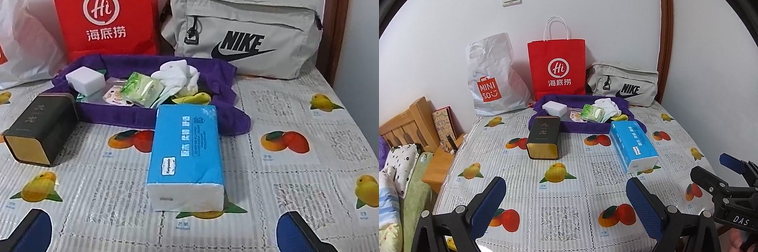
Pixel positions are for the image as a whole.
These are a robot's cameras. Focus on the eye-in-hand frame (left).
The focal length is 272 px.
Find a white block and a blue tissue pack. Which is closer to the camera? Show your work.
White block: at (85, 79), depth ≈ 52.2 cm
Blue tissue pack: at (188, 155), depth ≈ 32.3 cm
Comparison: 32.3 < 52.2
Answer: blue tissue pack
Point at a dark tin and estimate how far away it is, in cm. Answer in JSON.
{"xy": [42, 131], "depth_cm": 38.0}
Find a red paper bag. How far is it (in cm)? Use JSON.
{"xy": [106, 5], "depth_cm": 55.0}
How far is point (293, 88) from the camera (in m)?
0.54
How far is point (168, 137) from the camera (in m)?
0.35
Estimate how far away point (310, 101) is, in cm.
50.1
